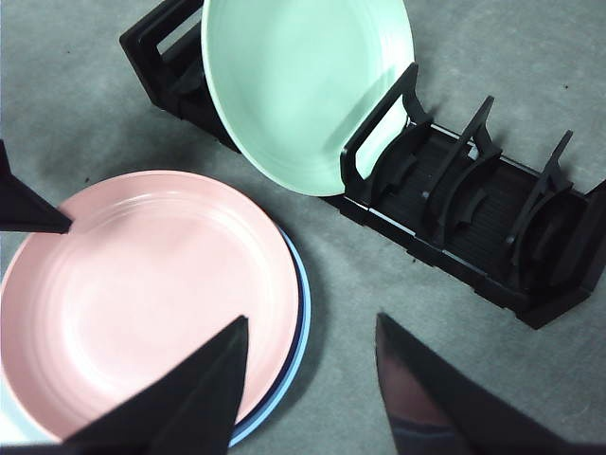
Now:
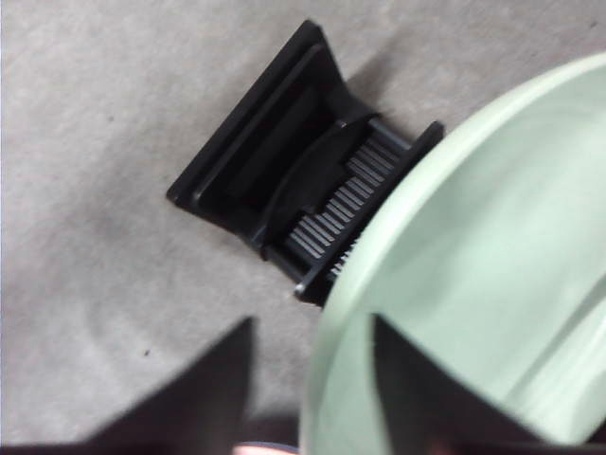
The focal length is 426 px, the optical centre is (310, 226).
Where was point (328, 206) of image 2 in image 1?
hidden
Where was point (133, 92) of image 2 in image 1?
[88, 36]
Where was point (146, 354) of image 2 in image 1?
[85, 179]
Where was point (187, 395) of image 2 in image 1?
on the gripper
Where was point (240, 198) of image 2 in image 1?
[165, 60]
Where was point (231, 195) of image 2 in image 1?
[160, 53]
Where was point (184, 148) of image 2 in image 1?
[123, 64]
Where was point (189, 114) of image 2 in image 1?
hidden
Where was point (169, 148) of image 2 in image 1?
[112, 64]
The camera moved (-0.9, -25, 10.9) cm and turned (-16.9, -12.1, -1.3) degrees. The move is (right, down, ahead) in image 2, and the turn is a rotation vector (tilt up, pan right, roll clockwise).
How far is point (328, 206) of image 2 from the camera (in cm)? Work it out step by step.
Match in image 1: hidden, so can't triangulate
Depth ≈ 25.6 cm
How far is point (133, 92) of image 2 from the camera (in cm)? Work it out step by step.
Match in image 1: (88, 36)
Lens distortion: small
With the camera's turn undone = (88, 36) rotated by (16.9, 12.1, 1.3) degrees = (168, -120)
Parallax in y = -120 − 92 = -212 px
Pixels from centre = -120 − 226 = -346 px
Depth = (focal length × move down − pixels from centre × move ahead) ÷ parallax = (426 × (-25) − (-346) × 10.9) ÷ (-212) = (-10650 − (-3771.4)) ÷ (-212) = -6878.6 ÷ (-212) = 32.4 cm
